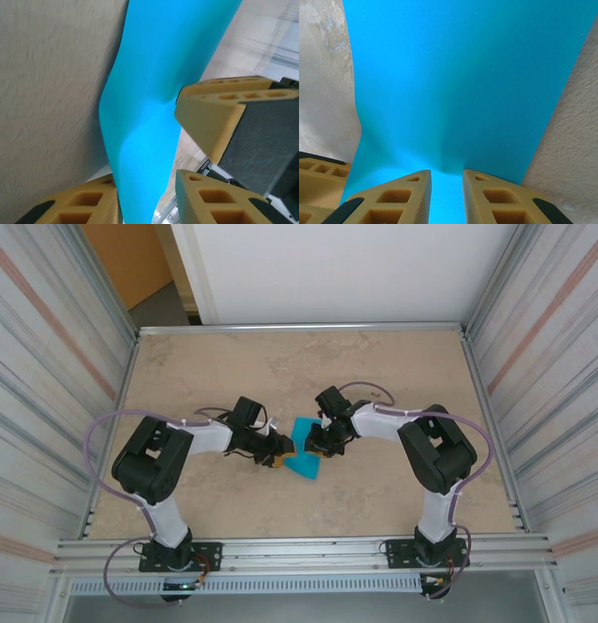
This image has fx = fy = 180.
Say whether the sheet seen at (458,80) is less than 0.1 m from the pincer tips.
A: No
B: Yes
=> B
